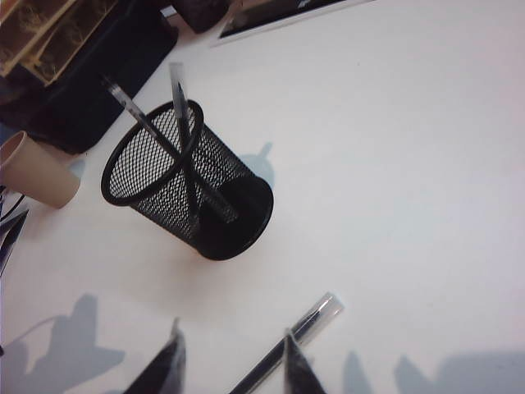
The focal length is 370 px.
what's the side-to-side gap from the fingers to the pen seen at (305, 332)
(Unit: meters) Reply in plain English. From here, 0.030 metres to the right.
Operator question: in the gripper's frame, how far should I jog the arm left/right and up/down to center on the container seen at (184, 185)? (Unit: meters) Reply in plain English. Shift 0.048 metres to the left and 0.039 metres down.
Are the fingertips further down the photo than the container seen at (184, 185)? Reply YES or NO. YES.
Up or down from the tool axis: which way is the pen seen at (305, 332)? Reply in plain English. In the gripper frame, the vertical direction toward the pen seen at (305, 332) is down.
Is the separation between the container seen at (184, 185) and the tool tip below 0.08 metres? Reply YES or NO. NO.
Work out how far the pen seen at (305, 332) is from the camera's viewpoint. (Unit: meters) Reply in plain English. It's about 0.227 metres away.
